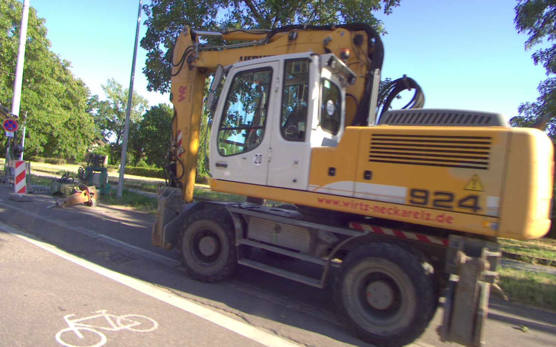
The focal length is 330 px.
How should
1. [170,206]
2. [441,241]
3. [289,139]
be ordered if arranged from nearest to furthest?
[441,241] < [289,139] < [170,206]

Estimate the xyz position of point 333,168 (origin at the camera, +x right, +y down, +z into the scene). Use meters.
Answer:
(0.67, -0.06, 3.91)

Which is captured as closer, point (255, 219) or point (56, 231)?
point (255, 219)

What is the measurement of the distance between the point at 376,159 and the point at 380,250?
1013 millimetres

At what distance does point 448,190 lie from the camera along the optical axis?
3212mm

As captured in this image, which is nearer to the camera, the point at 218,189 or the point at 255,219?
the point at 255,219

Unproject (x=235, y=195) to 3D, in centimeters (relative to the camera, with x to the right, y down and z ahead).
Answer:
(-62, 31, 477)

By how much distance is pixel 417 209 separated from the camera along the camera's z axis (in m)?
3.37

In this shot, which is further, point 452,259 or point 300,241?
point 300,241

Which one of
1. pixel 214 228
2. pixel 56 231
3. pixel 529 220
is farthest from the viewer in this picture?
pixel 56 231

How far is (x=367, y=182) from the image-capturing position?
3.65 metres

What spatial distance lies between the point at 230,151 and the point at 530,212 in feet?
12.0

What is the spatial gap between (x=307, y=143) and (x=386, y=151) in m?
0.98

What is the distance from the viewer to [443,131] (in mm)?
3284

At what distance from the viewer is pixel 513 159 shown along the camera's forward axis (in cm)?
293

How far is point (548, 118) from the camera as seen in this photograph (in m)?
3.62

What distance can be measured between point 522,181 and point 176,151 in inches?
262

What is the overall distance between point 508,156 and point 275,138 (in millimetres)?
2611

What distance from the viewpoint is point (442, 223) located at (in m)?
3.21

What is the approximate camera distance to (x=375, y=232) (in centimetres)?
418

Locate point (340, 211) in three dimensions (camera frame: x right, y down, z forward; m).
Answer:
(0.74, 0.44, 3.82)

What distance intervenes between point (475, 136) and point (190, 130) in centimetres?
569

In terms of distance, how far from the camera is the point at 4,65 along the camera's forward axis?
27223 millimetres
